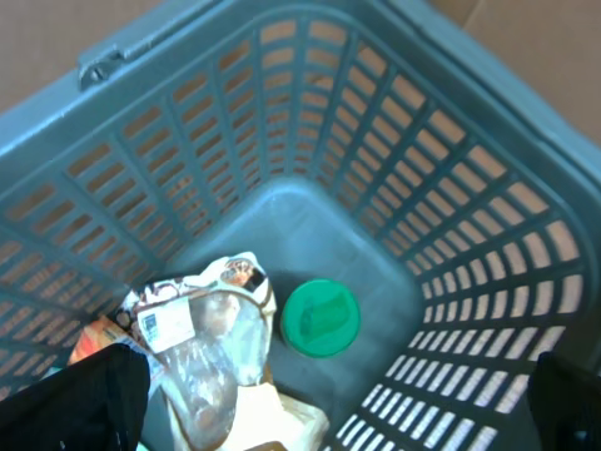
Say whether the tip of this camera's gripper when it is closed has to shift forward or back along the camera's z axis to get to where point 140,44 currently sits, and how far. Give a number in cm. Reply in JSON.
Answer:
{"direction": "forward", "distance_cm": 12.0}

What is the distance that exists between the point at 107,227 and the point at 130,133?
0.084 meters

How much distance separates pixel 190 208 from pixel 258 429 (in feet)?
0.644

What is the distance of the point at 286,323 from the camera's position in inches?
13.38

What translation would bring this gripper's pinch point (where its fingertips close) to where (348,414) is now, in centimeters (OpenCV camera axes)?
(4.0, 14.8, 29.4)

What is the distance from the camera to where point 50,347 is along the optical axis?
0.358 m

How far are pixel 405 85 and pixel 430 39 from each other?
38 millimetres

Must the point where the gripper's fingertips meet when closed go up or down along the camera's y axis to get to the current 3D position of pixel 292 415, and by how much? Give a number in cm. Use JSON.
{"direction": "down", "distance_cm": 12.5}

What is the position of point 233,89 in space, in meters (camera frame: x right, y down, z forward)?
(-0.047, -0.096, 0.292)

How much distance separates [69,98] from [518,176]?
25.6cm

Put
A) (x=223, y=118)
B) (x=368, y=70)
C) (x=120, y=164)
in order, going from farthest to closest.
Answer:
(x=223, y=118)
(x=368, y=70)
(x=120, y=164)

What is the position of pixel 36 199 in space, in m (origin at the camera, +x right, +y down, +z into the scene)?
(-0.141, -0.014, 0.231)

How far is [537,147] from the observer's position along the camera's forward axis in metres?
0.225

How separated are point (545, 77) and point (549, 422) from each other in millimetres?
559

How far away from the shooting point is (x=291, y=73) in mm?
312

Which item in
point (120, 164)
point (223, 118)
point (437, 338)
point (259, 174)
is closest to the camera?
point (120, 164)

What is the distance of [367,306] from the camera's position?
0.433 metres

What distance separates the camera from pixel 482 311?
32.0 centimetres

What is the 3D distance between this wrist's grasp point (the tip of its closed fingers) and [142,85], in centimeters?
19.7

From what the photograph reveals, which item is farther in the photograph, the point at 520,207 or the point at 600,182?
the point at 520,207

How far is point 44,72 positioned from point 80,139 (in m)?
0.372

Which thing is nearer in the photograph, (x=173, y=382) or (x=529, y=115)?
(x=529, y=115)

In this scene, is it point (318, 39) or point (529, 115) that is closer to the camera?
point (529, 115)

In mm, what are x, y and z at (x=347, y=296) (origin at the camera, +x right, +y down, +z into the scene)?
(41, 61, 349)

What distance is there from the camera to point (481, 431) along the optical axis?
216mm

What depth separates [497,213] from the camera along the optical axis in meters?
0.282

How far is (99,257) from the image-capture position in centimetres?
31.8
